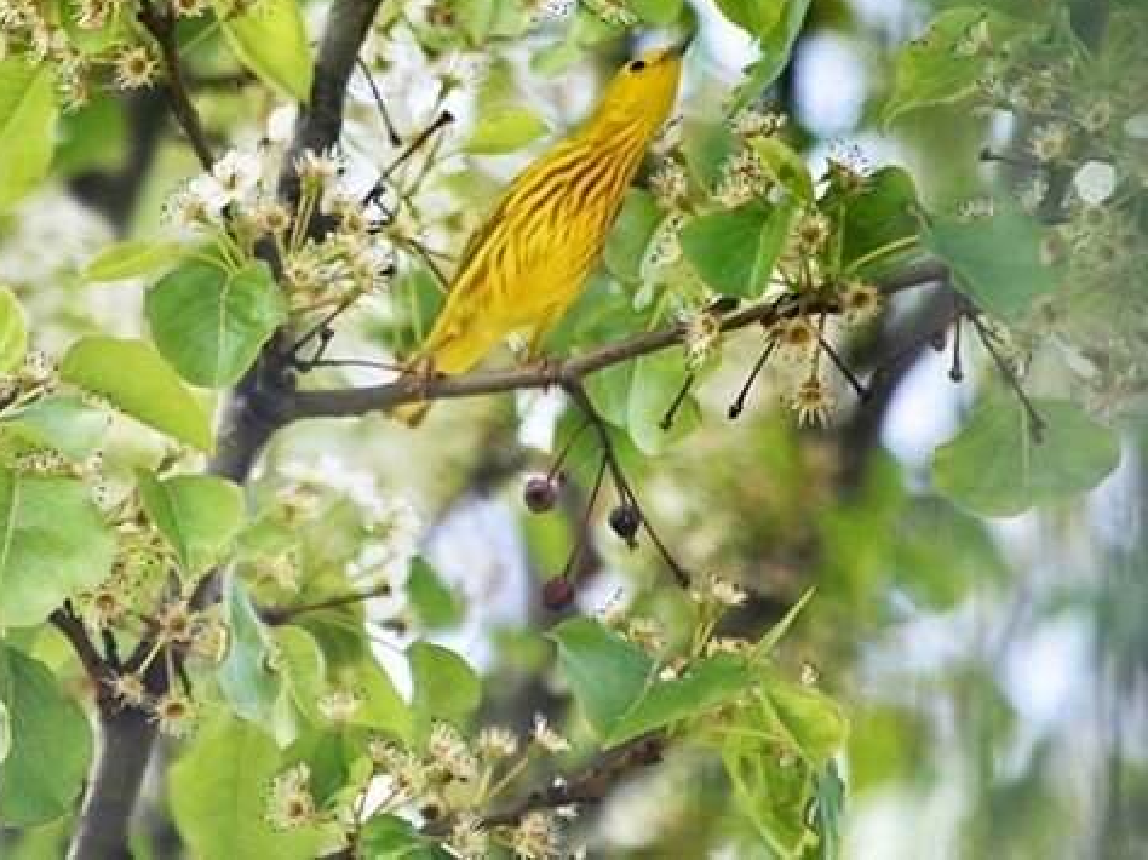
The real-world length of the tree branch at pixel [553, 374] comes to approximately 182 mm.
